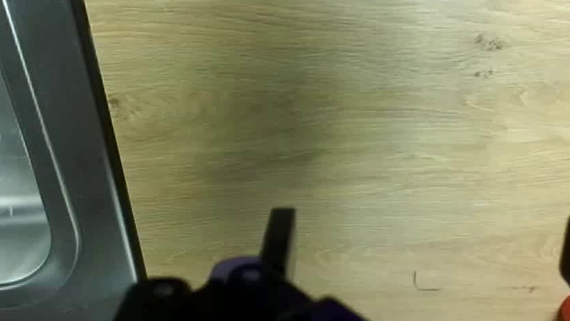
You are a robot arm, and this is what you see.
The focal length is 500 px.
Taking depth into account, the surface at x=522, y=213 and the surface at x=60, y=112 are 17.6 in apart.
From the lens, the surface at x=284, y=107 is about 17.7 in away.
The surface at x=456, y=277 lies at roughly 20.5 in from the camera.
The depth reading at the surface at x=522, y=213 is 19.2 in.
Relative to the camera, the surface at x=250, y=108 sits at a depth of 17.8 in.
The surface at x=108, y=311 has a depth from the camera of 21.9 in.
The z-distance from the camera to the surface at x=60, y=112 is 18.1 in.
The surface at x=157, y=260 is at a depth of 20.6 in.
